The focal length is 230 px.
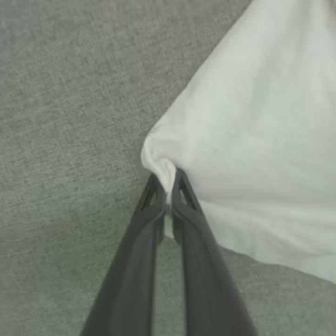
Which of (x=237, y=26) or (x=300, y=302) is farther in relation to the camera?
(x=300, y=302)

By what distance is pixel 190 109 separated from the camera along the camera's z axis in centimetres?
9.1

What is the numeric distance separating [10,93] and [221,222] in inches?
4.10

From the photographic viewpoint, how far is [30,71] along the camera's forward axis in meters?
0.09

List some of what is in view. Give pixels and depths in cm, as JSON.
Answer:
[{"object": "white sleeve", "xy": [281, 154], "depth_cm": 9.3}]

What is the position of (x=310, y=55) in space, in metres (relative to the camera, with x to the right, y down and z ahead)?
(0.055, -0.044, 0.087)

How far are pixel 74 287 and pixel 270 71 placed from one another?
0.425 ft

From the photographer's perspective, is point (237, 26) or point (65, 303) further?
point (65, 303)

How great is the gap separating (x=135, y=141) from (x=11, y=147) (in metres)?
0.06

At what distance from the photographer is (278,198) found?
9.7 centimetres

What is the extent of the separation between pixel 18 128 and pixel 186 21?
0.08 meters

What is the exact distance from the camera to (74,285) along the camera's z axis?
10.8 cm

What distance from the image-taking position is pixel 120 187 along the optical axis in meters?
0.10

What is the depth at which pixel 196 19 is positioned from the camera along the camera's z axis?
8.5cm

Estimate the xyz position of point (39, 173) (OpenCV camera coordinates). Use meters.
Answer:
(-0.057, 0.003, 0.097)

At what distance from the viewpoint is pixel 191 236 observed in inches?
2.74

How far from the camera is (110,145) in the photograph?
9.4 centimetres
